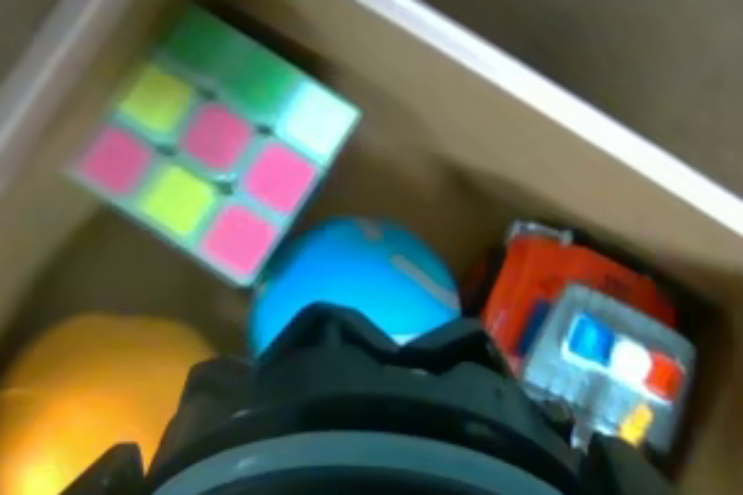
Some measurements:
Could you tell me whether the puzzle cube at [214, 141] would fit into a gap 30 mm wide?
no
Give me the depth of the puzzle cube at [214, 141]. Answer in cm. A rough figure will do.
23 cm
